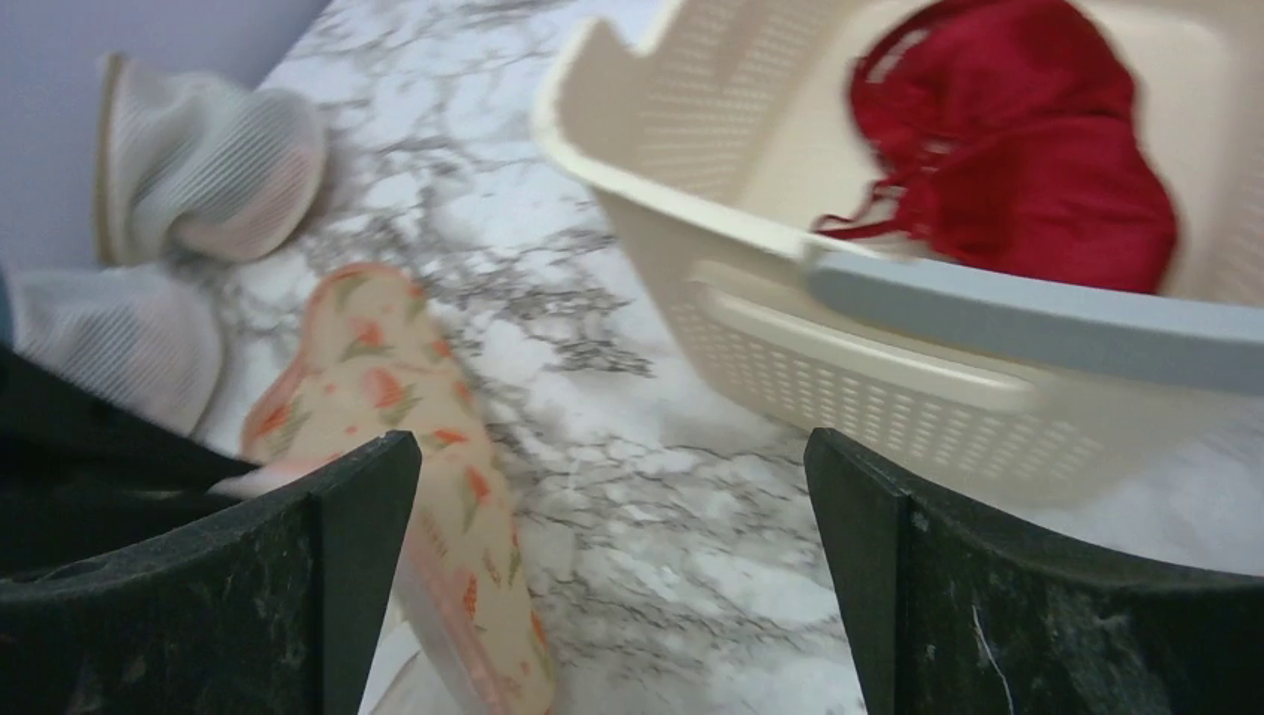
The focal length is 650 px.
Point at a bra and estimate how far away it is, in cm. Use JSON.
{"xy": [993, 88], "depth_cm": 37.8}
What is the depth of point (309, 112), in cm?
52.3
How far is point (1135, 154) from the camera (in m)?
0.34
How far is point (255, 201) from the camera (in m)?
0.49
